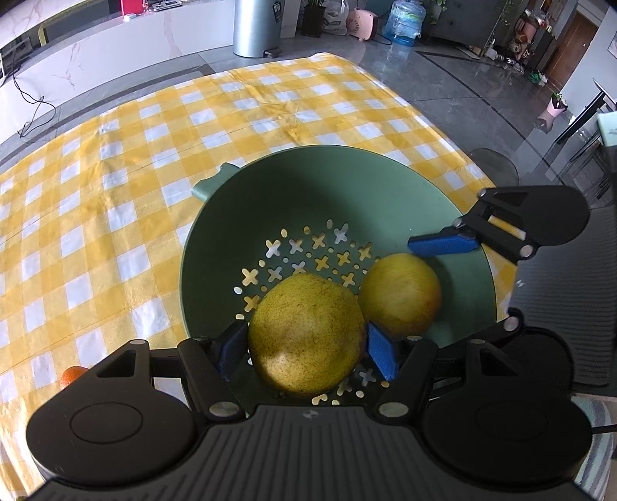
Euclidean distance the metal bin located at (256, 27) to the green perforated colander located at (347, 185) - 1377 mm
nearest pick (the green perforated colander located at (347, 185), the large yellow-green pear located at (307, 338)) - the large yellow-green pear
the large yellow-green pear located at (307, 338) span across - 58 mm
